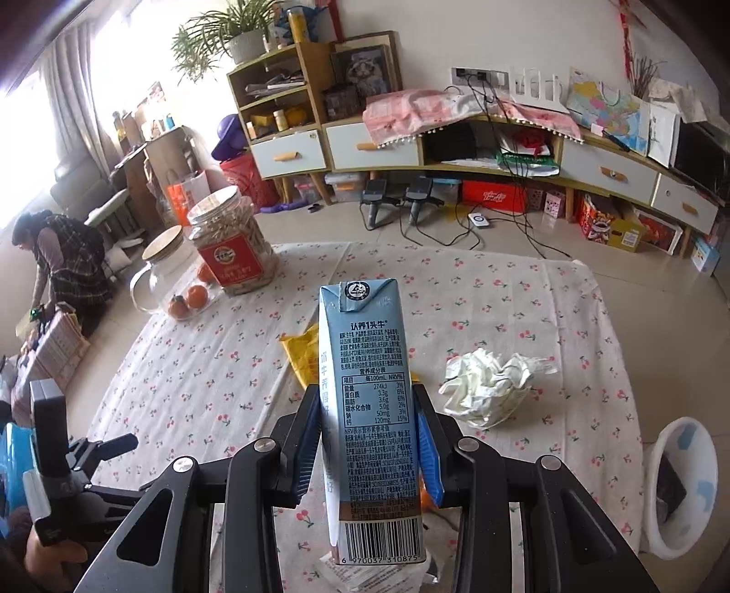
**Question:** Depth reading at the cherry-print cloth bench seen at (192,374), in m? Format: JSON
**Answer:** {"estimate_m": 0.321}

**Question:** What distance is there between the surface at (565,456) and the cherry-print cloth bench seen at (192,374), in m? Format: JSON
**Answer:** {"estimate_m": 0.440}

**Question:** The surface at (222,187) closer than the surface at (364,219)? Format: JSON
**Answer:** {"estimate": false}

**Question:** What's the depth of the surface at (147,229) in this frame, in m? Format: JSON
**Answer:** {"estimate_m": 1.685}

**Question:** The surface at (430,216) — depth, in m? Format: JSON
**Answer:** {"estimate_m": 1.051}

